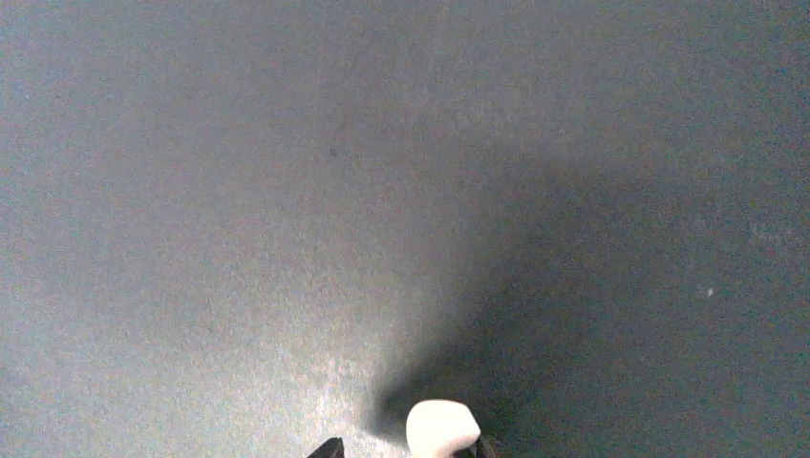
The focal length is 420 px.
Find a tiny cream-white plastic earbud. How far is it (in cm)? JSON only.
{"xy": [442, 431], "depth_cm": 10.6}
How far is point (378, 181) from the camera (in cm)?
12.1
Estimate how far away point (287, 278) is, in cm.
12.9
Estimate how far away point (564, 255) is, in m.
0.106
